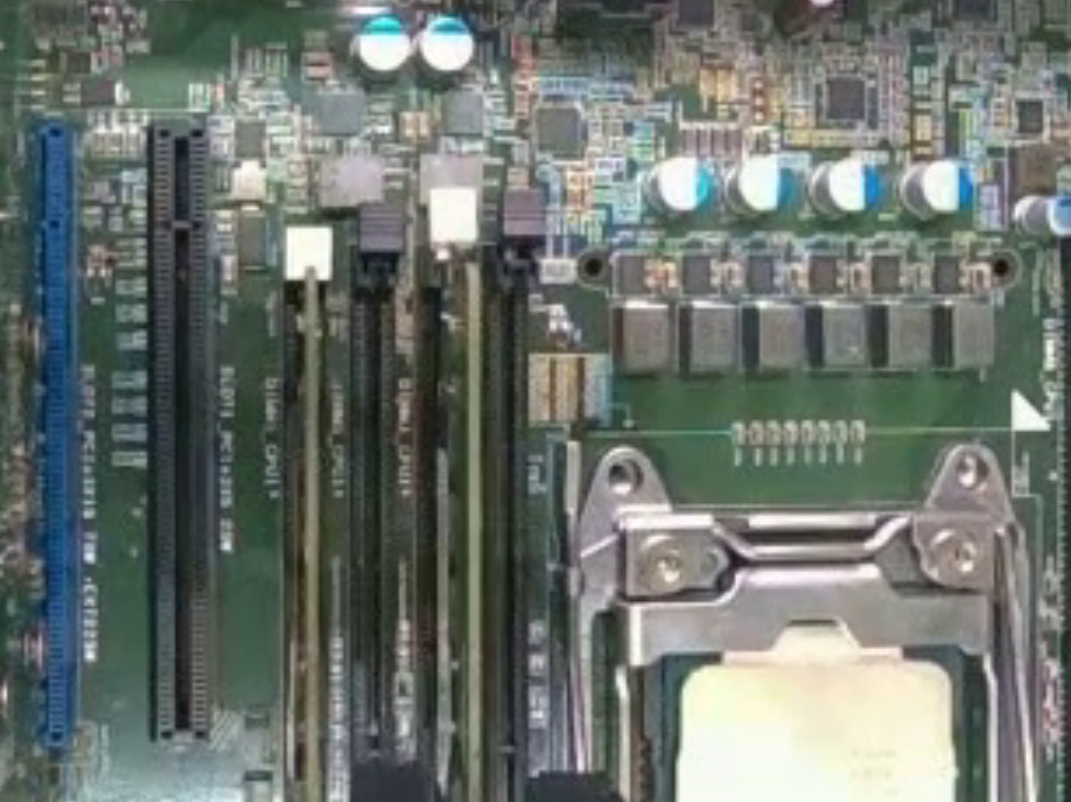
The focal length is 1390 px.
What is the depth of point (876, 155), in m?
0.219
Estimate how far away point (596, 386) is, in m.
0.214
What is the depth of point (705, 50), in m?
0.217
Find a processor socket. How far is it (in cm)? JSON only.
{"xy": [820, 754], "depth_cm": 21.0}
